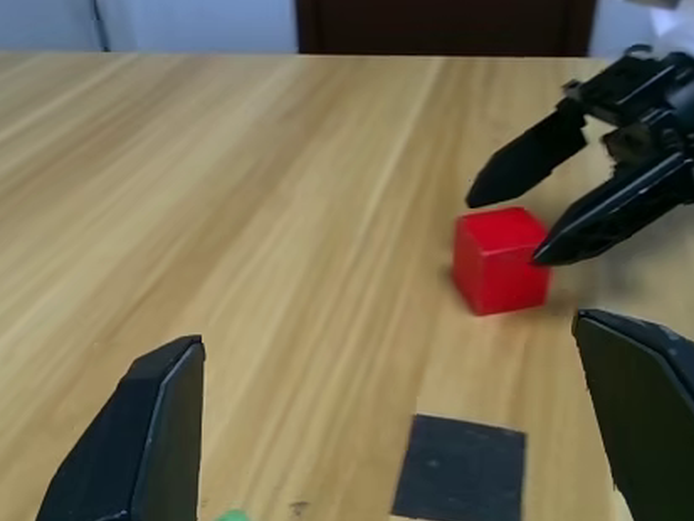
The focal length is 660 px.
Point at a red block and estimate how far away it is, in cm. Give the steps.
Position in the image: (494, 273)
Opposite edges: (495, 210), (503, 311)
Apparent span = sqrt((503 - 495)**2 + (311 - 210)**2) = 101 px
True span ~ 5.3 cm
Depth = focal length * true span / apparent span = 660 * 5.3 / 101 = 34.6 cm
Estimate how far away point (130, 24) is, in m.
2.099
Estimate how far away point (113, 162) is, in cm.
54.0
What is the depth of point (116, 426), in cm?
9.1
